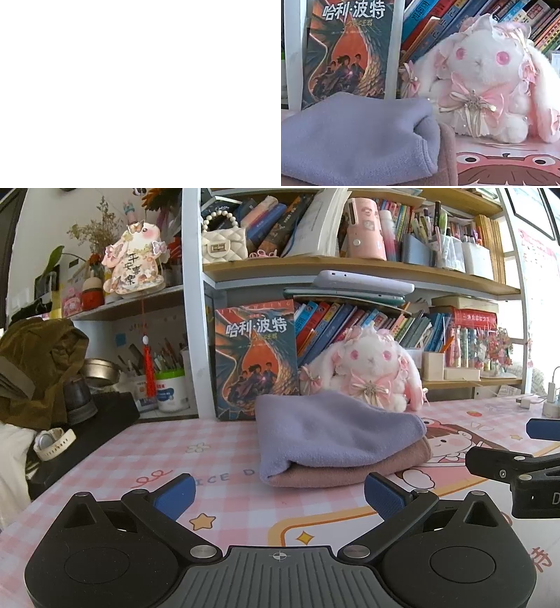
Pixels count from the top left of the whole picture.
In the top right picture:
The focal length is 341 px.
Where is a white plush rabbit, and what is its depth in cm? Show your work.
Location: (488, 83)
Edge pixels: (449, 36), (524, 140)
Span in pixels = √((524 - 449)² + (140 - 36)²) = 128 px
Real span ≈ 18.0 cm
Depth = focal length × real span / span in pixels = 341 × 18.0 / 128 = 48.0 cm
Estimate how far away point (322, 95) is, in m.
0.55
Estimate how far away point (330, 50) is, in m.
0.55
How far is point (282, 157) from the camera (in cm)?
27.5
